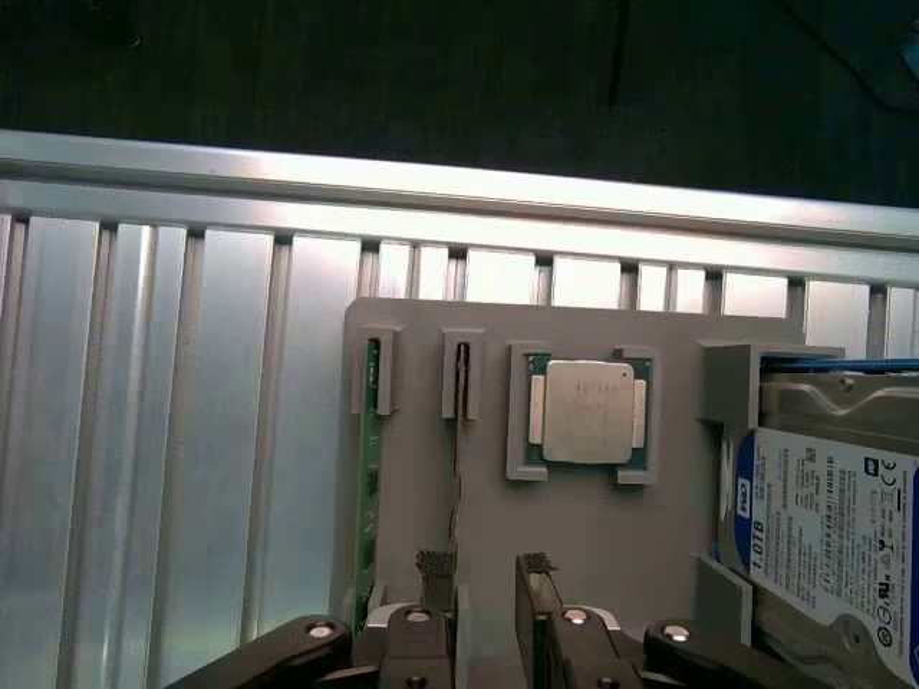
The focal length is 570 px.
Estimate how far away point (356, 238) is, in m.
0.258
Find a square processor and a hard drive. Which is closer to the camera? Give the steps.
Square processor: pixel (589, 412), depth ≈ 23.7 cm
Hard drive: pixel (822, 516), depth ≈ 17.9 cm
Depths: 17.9 < 23.7
Answer: hard drive
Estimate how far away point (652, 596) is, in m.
0.249
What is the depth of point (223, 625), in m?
0.248
